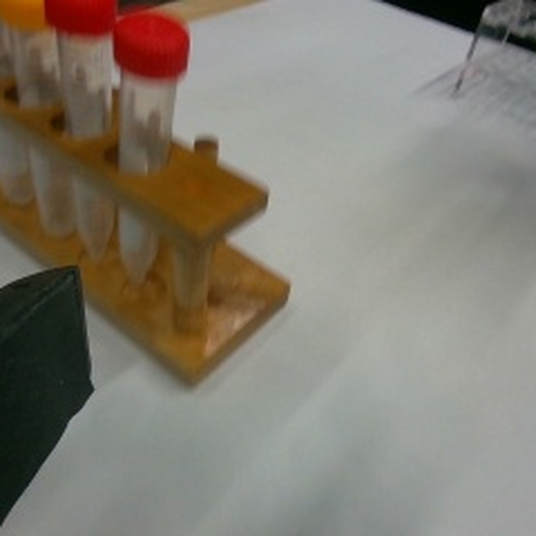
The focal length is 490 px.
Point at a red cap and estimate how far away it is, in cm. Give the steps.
Location: (150, 36)
Endpoints: (115, 44), (188, 44)
Size in the image = 188 - 115 = 73 px
Real size ≈ 2.1 cm
Distance = focal length * real size / size in the image = 490 * 2.1 / 73 = 14.1 cm
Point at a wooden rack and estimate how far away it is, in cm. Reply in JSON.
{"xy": [240, 291], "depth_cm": 22.3}
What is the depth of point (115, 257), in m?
0.226
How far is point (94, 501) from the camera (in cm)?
16.8
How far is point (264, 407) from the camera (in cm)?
20.1
